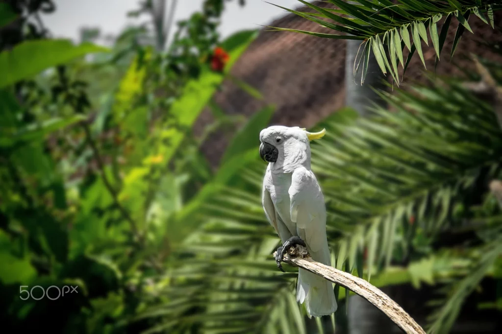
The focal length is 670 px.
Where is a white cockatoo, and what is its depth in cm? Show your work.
Location: (297, 208)
Endpoints: (279, 126), (319, 315)
Size in pixels = √((319 − 279)² + (315 − 126)²) = 193 px
Actual size ≈ 45.0 cm
Distance = focal length × actual size / size in pixels = 670 × 45.0 / 193 = 156.2 cm
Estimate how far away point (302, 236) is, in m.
1.571
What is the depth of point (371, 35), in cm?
152.2
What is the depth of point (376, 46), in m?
1.494
